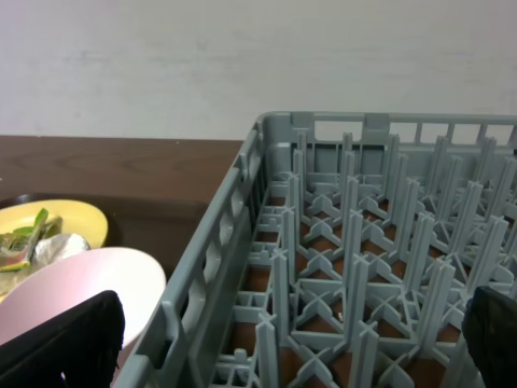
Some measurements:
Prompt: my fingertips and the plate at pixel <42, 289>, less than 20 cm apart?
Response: no

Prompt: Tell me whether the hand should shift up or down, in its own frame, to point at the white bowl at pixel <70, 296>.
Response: down

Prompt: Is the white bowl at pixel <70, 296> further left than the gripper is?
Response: yes

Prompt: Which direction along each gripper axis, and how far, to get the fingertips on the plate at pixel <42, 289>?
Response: left by 19.3 cm, down by 11.0 cm, forward by 14.2 cm

